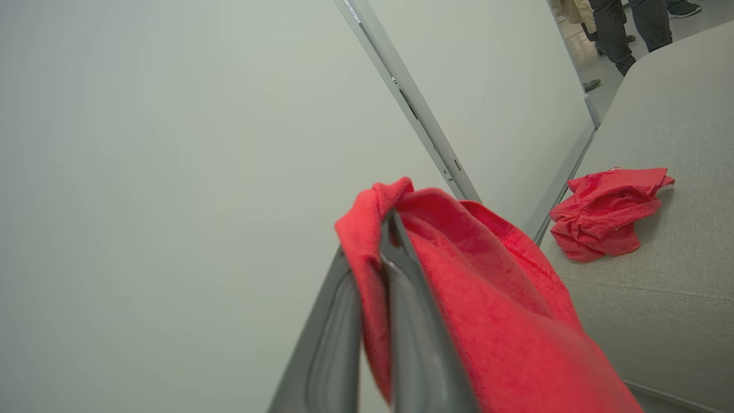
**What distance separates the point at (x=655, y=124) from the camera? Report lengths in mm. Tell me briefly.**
Roughly 613 mm from the viewpoint.

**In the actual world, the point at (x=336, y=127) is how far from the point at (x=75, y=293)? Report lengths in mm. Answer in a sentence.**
The distance is about 497 mm.

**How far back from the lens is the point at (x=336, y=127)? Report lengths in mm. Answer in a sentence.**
I'd estimate 597 mm.

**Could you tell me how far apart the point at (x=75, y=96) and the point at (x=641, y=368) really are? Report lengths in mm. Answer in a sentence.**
The distance is about 958 mm.

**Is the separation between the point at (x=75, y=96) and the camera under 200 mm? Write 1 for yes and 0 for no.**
0

